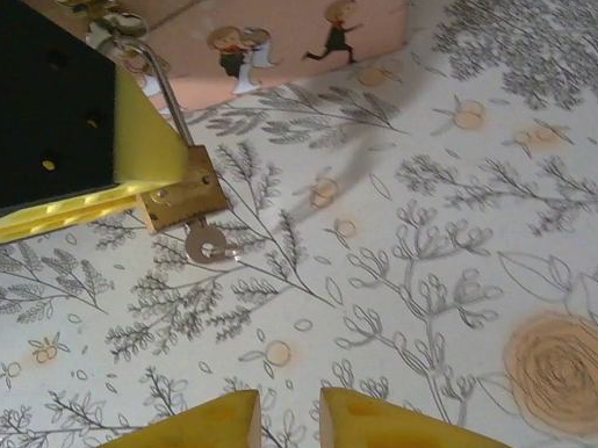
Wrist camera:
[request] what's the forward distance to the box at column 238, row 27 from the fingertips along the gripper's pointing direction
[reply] 125 millimeters forward.
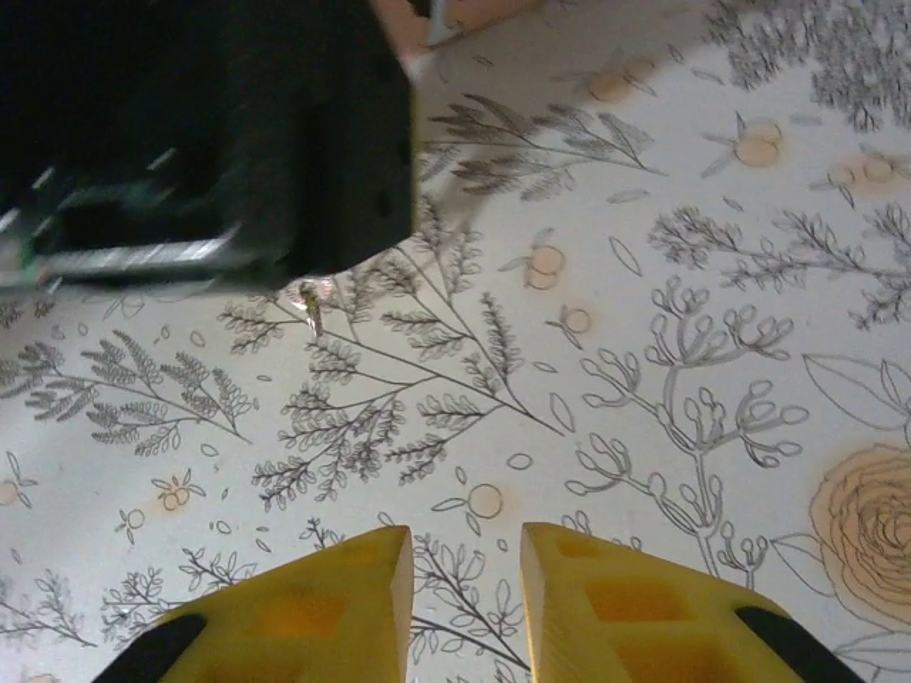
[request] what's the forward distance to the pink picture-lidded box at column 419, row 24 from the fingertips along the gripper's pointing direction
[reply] 142 millimeters forward.
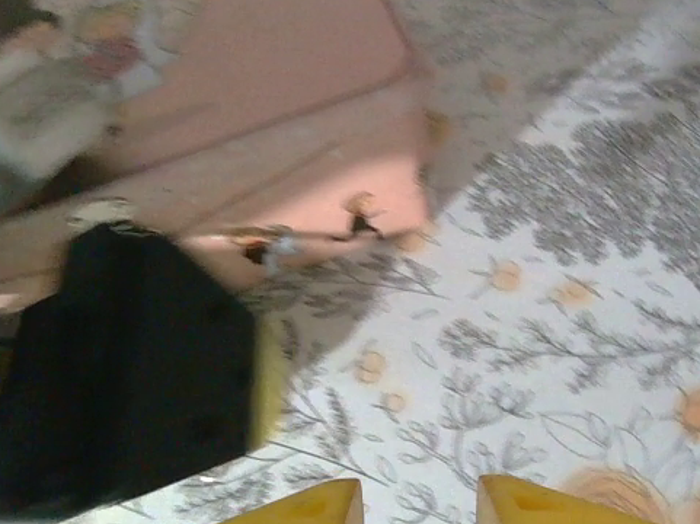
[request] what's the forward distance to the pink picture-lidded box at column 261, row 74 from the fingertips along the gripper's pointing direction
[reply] 147 millimeters forward.
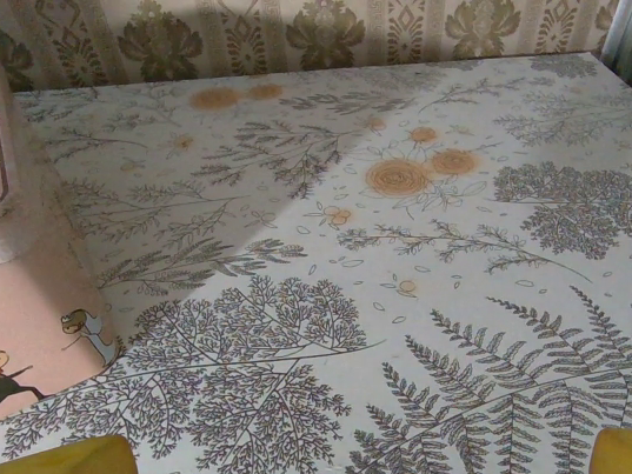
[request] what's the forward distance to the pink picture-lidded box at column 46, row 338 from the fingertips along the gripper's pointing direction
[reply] 77 millimeters forward.
